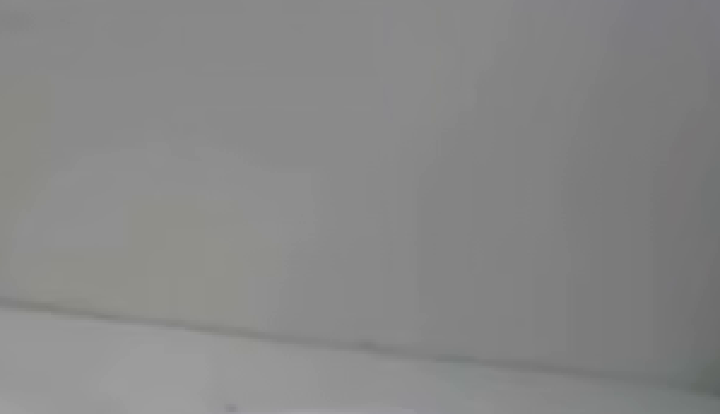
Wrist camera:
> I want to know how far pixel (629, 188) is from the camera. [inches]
25.0
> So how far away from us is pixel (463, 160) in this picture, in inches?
24.5
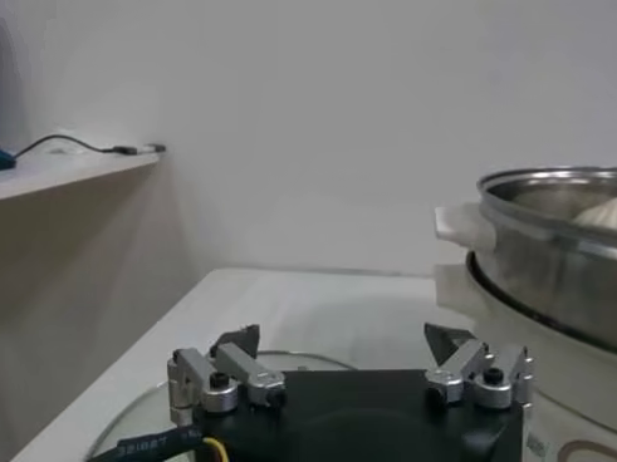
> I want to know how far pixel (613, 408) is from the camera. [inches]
9.6
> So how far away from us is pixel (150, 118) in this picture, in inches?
28.1
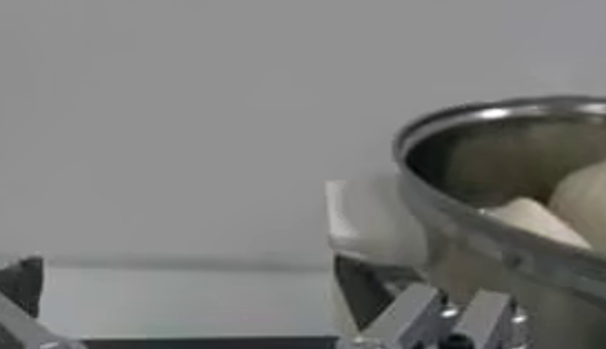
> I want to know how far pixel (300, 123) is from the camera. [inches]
27.9
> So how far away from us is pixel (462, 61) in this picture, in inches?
27.6
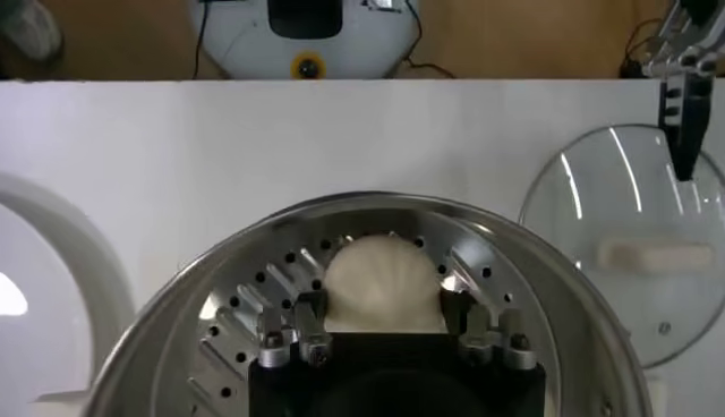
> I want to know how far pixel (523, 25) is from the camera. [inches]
46.2
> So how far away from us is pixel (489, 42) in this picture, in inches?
45.7
